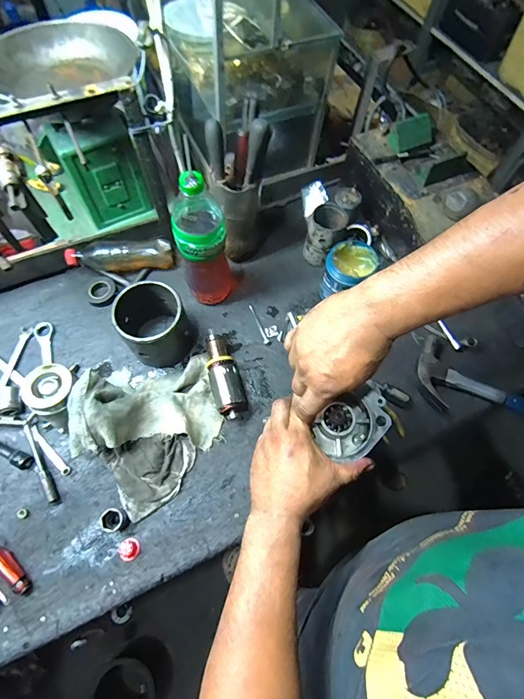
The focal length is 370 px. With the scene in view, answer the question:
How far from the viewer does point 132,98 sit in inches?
19.25

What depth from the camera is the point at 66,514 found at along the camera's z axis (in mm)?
572

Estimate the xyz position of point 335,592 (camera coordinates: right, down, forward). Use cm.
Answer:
(9.8, 32.1, 49.1)

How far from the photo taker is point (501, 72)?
1309mm

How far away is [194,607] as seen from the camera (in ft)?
4.123

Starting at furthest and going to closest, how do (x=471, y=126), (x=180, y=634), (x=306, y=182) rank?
1. (x=471, y=126)
2. (x=180, y=634)
3. (x=306, y=182)

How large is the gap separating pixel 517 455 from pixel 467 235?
4.729ft

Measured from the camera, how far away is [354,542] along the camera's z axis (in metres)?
1.241

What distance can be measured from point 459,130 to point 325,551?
1646mm

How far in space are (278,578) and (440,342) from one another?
0.503 meters

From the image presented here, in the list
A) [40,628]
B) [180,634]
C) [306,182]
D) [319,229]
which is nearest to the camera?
[40,628]

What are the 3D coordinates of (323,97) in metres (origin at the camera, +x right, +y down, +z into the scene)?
(0.117, -0.482, 0.711)

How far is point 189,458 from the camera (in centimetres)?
60.3

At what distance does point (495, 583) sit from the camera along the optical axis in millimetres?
257

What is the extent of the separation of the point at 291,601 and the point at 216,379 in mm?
336

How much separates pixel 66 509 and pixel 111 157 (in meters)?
0.635

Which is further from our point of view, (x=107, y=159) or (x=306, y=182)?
(x=306, y=182)

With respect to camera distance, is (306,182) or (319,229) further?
(306,182)

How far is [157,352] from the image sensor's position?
1.941ft

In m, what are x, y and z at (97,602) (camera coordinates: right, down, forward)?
(-0.231, 0.355, 0.523)

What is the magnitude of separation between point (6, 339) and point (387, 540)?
70.4 centimetres

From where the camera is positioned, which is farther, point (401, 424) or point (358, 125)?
point (358, 125)

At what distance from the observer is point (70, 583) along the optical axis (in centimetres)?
53.7
